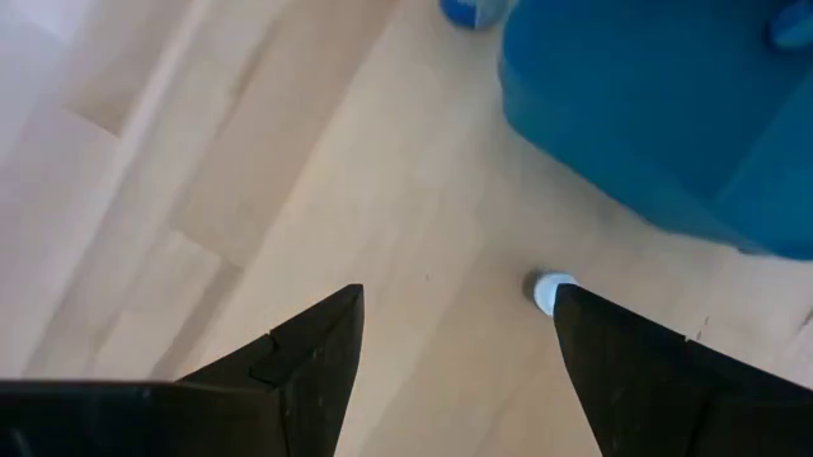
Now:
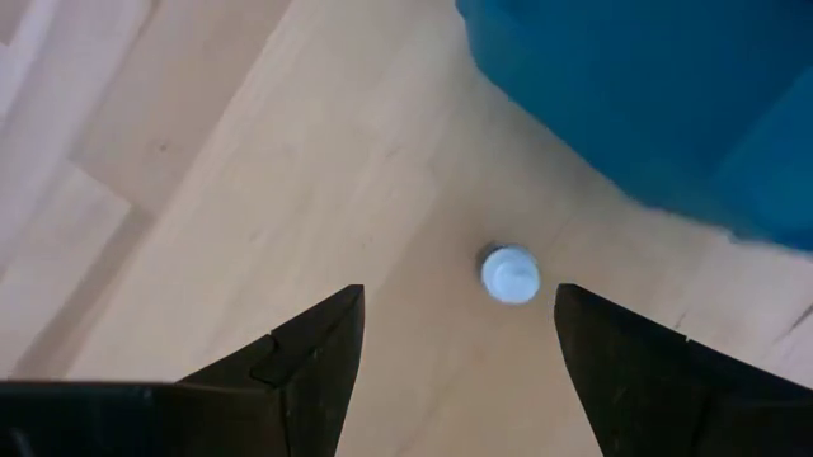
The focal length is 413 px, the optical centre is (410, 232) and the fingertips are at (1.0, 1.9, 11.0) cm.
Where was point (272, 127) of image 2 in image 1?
[340, 186]
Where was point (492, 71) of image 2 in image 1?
[521, 126]
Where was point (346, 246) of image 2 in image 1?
[410, 282]
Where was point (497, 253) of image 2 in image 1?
[543, 280]
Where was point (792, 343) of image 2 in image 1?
[801, 343]
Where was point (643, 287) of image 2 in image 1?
[665, 300]
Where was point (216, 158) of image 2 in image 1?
[294, 214]
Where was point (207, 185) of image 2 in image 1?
[287, 238]
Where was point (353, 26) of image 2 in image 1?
[405, 100]
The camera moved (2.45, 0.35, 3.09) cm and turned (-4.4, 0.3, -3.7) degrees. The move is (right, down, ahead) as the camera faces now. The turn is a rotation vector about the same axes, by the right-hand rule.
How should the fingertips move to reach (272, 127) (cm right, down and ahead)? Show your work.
In image 1: (340, 186)
Lens distortion: small
Without the rotation = (340, 186) rotated by (4.4, -0.3, 3.7) degrees = (341, 149)
Disparity in x = 341 - 272 = 69 px
Pixels from centre = 341 - 410 = -69 px
Depth = (focal length × move right - pixels from centre × move ahead) / disparity = (413 × 2.45 - (-69) × 3.09) / 69 = (1011.85 - (-213.21)) / 69 = 1225.06 / 69 = 17.8 cm
Right of the camera = (x - centre x) × depth / focal length = (272 - 410) × 17.8 / 413 = -5.9 cm
Down from the camera = (y - centre y) × depth / focal length = (127 - 232) × 17.8 / 413 = -4.5 cm
Offset = (right, down, depth) - fingertips = (-5.9, -4.5, 17.8) - (1.0, 1.9, 11.0) = (-6.9, -6.4, 6.8) cm
Between the fingers? no
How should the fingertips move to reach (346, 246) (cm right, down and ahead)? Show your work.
In image 1: (410, 282)
Lens distortion: small
Without the rotation = (410, 282) rotated by (4.4, -0.3, 3.7) degrees = (406, 250)
Disparity in x = 406 - 346 = 60 px
Pixels from centre = 406 - 410 = -4 px
Depth = (focal length × move right - pixels from centre × move ahead) / disparity = (413 × 2.45 - (-4) × 3.09) / 60 = (1011.85 - (-12.36)) / 60 = 1024.21 / 60 = 17.1 cm
Right of the camera = (x - centre x) × depth / focal length = (346 - 410) × 17.1 / 413 = -2.6 cm
Down from the camera = (y - centre y) × depth / focal length = (246 - 232) × 17.1 / 413 = 0.6 cm
Offset = (right, down, depth) - fingertips = (-2.6, 0.6, 17.1) - (1.0, 1.9, 11.0) = (-3.6, -1.3, 6.1) cm
Between the fingers? no
